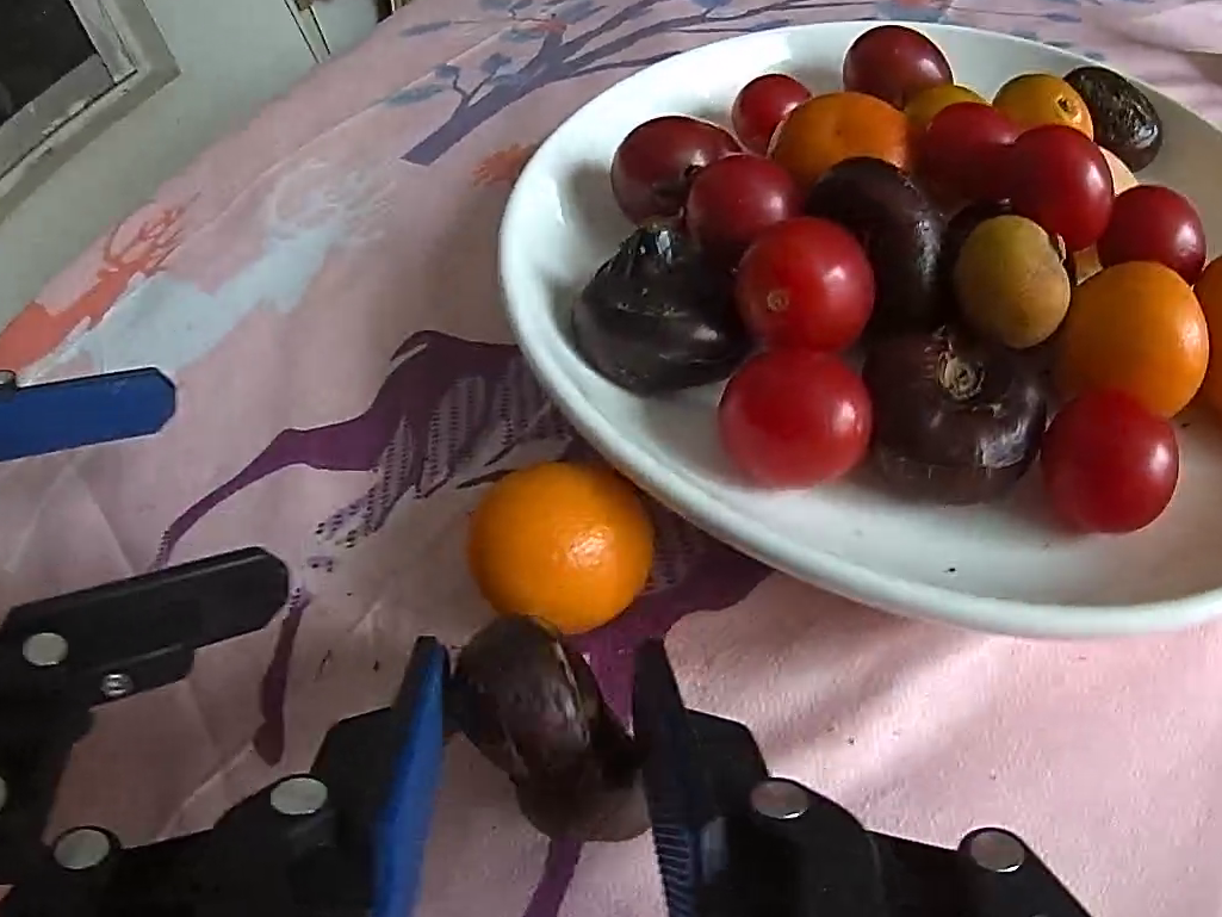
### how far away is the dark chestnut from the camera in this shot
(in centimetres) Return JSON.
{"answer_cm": 10.7}

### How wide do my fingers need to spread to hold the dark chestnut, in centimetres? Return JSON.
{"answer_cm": 2.0}

